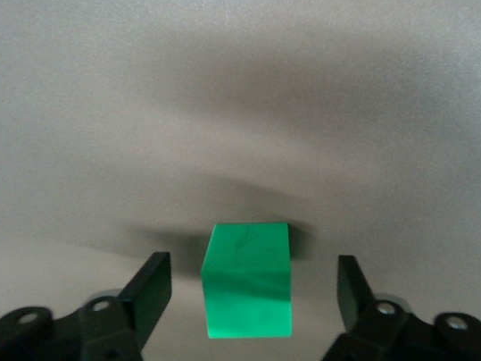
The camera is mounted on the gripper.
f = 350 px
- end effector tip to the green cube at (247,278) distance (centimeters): 3.9
